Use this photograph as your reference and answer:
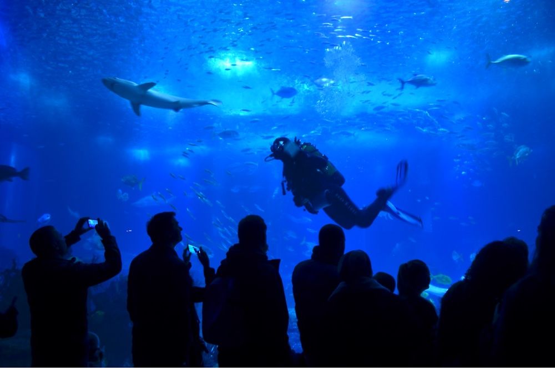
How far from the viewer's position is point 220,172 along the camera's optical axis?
4575 cm

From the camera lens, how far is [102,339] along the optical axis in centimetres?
881

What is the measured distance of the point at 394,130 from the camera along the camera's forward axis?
28500mm

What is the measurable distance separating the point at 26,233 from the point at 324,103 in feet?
137

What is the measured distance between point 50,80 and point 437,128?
27.9m

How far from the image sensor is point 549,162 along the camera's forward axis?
41.0 m

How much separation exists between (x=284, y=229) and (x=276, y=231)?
54.3 inches

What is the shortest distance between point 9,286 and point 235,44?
12299 millimetres

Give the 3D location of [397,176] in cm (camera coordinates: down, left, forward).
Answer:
(-14, -225, 600)

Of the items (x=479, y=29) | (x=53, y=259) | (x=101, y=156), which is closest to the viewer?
(x=53, y=259)

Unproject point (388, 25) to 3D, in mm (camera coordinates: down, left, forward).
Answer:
(-6483, -4538, 13078)

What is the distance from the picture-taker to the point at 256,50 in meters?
14.7

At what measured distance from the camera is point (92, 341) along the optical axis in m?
3.37

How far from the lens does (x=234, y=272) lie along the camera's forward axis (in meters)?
2.73

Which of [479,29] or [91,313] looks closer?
[91,313]

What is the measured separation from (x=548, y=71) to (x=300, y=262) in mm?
22569

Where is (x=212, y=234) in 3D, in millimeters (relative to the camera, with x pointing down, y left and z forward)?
(7519, 9626, 47500)

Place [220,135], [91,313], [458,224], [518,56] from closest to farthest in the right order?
1. [91,313]
2. [518,56]
3. [220,135]
4. [458,224]

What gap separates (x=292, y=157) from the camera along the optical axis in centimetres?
562

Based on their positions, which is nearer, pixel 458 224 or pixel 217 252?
pixel 217 252

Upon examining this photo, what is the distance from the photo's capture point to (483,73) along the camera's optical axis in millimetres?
17828

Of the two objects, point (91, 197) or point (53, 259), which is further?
point (91, 197)

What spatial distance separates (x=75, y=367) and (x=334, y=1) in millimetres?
12620
